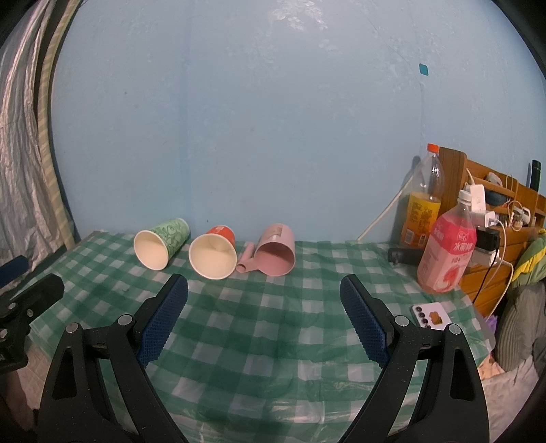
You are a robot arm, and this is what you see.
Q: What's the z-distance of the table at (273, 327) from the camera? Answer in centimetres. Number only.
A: 27.1
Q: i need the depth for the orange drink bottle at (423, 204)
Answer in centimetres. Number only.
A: 37.0
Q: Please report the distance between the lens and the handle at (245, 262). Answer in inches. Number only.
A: 15.1
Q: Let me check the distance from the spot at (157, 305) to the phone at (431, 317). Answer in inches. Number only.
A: 15.1
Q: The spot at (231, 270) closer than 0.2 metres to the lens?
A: Nope
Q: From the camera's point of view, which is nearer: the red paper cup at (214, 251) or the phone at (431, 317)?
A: phone
